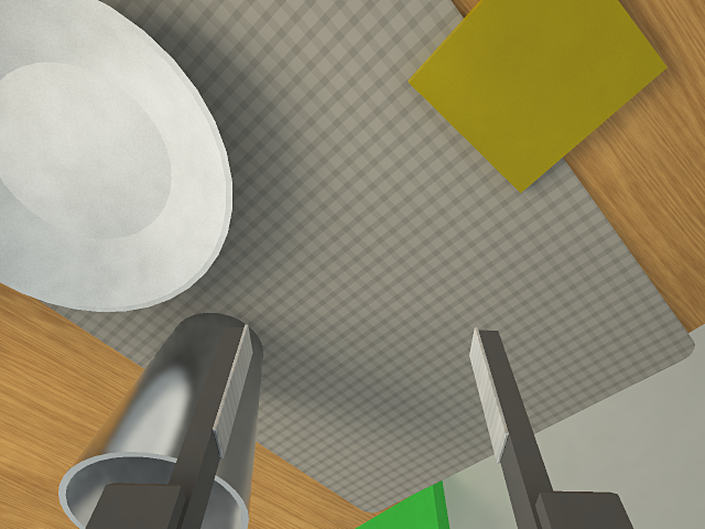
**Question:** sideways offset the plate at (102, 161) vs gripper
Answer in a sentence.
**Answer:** The left-right offset of the plate with respect to the end effector is 12.6cm left.

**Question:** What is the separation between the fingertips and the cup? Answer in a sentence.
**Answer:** The Euclidean distance from the gripper fingertips to the cup is 10.5cm.

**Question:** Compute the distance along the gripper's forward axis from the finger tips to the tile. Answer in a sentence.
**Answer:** The fingertips would draw level with the tile after a forward move of 10.5cm.

